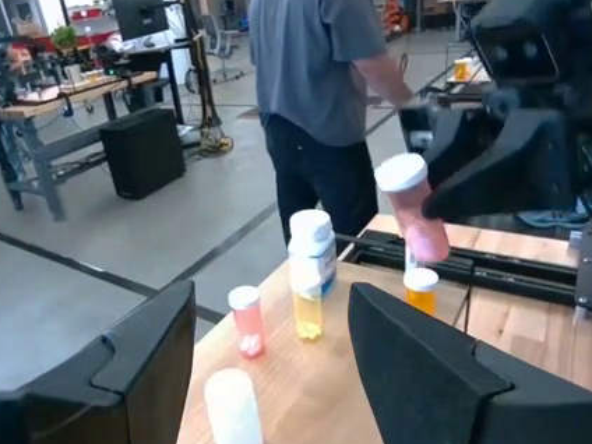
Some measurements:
pixel (x=494, y=270) range from camera	0.75 m
pixel (x=321, y=418) depth	0.34 m
pixel (x=48, y=317) camera distance	2.14 m
point-to-point distance pixel (x=105, y=292)–pixel (x=321, y=418)	2.25 m
farther item, pixel (x=136, y=346) vs pixel (x=232, y=196)	pixel (x=232, y=196)
